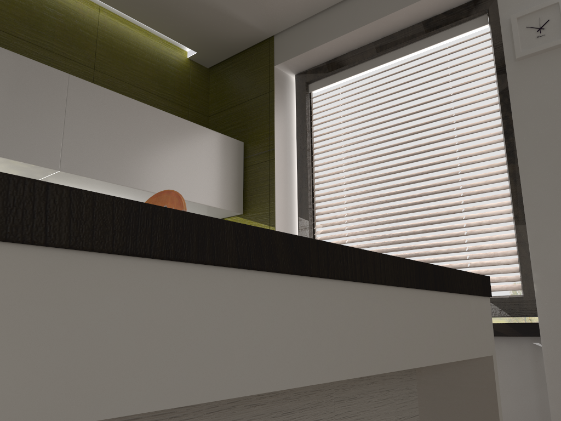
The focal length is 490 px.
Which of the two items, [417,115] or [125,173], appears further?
[417,115]

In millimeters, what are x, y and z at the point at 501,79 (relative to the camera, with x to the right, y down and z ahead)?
(958, -568, 2111)

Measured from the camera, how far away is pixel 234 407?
2.62 ft

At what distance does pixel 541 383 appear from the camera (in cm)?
168

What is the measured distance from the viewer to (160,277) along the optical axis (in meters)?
0.48

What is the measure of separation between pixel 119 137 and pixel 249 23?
105 centimetres

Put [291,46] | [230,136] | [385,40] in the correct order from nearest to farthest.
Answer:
[385,40] → [291,46] → [230,136]

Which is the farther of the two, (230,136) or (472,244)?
(472,244)

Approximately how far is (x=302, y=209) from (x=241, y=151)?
1.64ft

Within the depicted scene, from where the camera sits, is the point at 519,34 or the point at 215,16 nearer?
the point at 519,34

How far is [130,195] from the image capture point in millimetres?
2349

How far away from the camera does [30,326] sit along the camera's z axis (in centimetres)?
38

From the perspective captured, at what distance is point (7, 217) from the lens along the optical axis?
376 millimetres

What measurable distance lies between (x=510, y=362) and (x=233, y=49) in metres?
2.26

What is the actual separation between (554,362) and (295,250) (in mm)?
1342

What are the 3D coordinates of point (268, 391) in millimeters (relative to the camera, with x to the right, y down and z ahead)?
(-15, 214, 573)

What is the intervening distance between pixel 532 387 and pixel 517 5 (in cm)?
141

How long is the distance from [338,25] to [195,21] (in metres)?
0.79

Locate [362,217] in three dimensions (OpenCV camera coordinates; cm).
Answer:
(42, 4, 250)

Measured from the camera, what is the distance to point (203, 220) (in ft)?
1.74

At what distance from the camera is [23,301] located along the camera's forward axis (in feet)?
1.25

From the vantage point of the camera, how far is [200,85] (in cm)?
312

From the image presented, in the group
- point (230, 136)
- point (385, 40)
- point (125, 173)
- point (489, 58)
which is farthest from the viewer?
point (489, 58)
